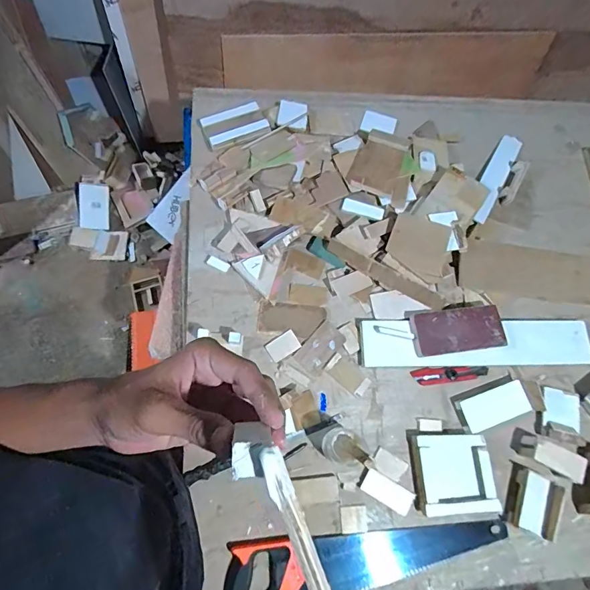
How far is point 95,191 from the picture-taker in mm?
1545

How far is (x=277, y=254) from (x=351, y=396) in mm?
323

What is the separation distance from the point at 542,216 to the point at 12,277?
1.75 meters

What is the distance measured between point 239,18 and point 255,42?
0.261ft

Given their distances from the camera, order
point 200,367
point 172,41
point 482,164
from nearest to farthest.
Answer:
1. point 200,367
2. point 482,164
3. point 172,41

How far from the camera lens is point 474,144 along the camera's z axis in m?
1.03

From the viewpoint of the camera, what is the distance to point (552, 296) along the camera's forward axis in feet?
2.95

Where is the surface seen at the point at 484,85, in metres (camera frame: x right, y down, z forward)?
(0.743, -0.822, 1.553)

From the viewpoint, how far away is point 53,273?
1.51m

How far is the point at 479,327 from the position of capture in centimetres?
83.3

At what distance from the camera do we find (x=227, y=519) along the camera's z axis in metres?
0.71

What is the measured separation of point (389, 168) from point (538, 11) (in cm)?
102.1

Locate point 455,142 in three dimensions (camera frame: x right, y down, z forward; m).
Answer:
(0.413, -0.393, 1.023)

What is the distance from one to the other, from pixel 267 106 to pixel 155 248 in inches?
31.59

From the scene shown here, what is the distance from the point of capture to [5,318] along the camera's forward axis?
145.8 centimetres

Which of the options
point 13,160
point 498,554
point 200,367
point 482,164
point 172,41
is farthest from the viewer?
point 13,160

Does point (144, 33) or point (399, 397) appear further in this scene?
point (144, 33)

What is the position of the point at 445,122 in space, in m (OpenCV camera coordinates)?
(0.398, -0.456, 1.047)

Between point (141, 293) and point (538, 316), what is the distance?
1.28m

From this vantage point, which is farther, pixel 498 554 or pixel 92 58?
pixel 92 58

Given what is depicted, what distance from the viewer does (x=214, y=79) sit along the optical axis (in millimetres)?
1329

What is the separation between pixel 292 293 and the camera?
0.85 meters

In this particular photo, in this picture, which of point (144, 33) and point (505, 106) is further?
point (144, 33)
